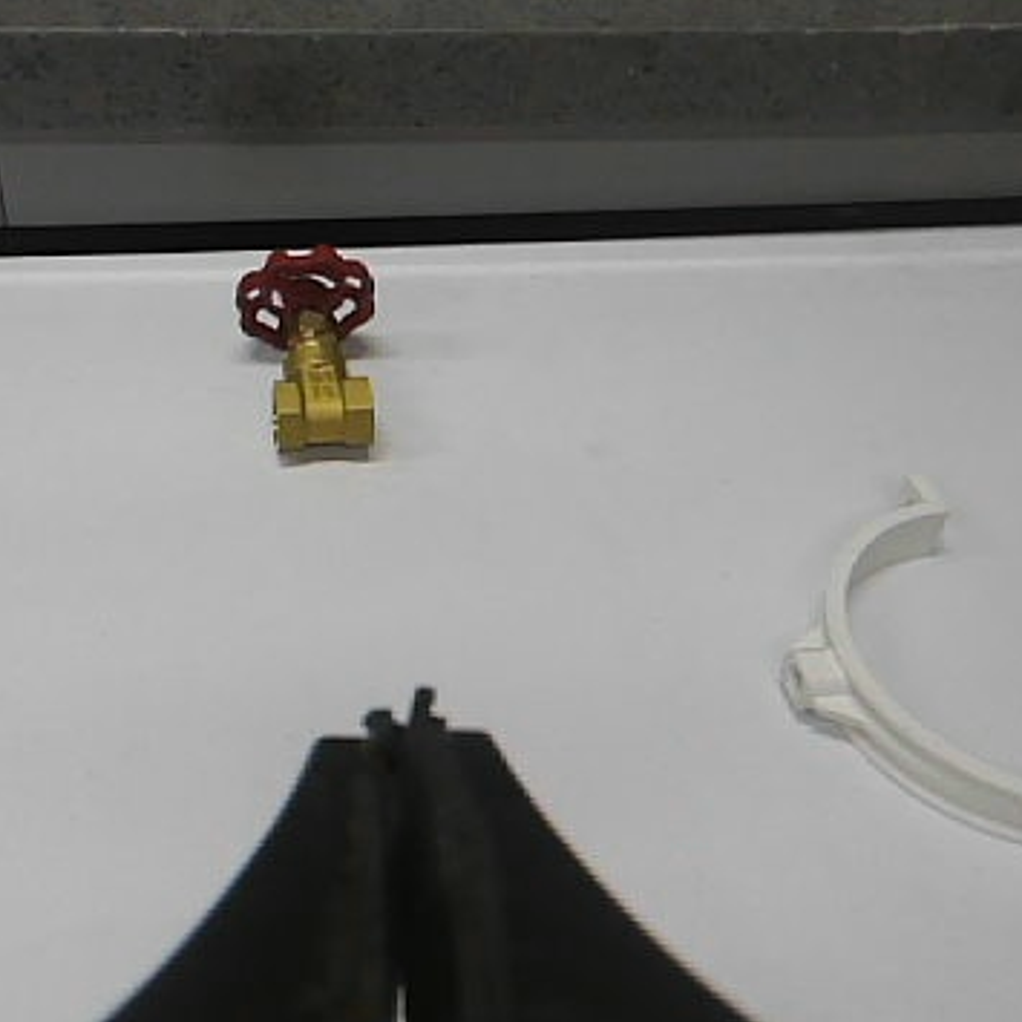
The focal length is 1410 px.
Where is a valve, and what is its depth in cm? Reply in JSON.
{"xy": [306, 300], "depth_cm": 51.6}
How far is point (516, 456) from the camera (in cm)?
50.6
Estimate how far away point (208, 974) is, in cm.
8.2
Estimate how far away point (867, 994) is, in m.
0.359
